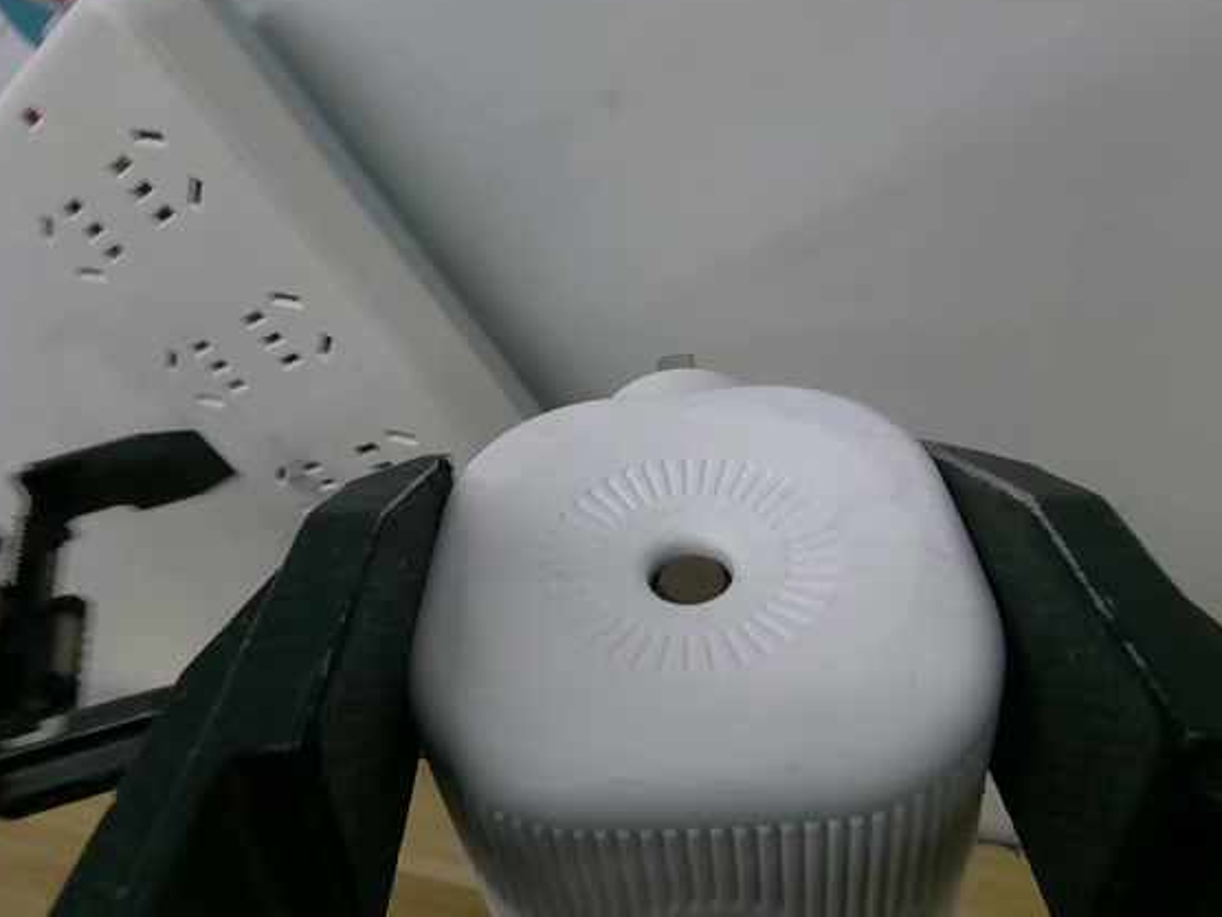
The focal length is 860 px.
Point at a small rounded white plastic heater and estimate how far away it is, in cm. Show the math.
Location: (708, 647)
Opposite edges: (416, 643), (1001, 643)
Size in the image = 1001 - 416 = 585 px
True size: about 5.1 cm
Distance from the camera = focal length * true size / size in the image = 860 * 5.1 / 585 = 7.5 cm
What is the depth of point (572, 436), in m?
0.101
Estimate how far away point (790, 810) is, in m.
0.065
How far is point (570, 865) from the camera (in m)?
0.068
